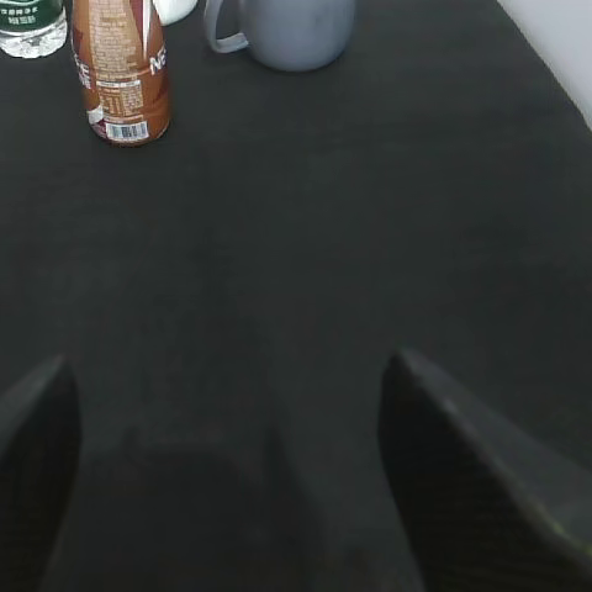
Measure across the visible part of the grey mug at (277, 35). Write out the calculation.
Physical span ≈ 10.2 cm
Edge pixels: (205, 35), (350, 35)
Span in pixels = 350 − 205 = 145 px
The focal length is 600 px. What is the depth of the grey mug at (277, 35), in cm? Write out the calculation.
Depth = focal length × physical span / span in pixels = 600 × 10.2 / 145 = 42.2 cm
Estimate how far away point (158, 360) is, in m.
0.29
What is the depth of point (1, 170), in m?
0.37
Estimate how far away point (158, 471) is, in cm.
26.2
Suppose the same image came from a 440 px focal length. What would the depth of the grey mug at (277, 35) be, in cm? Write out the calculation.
Depth = focal length × physical span / span in pixels = 440 × 10.2 / 145 = 31.0 cm
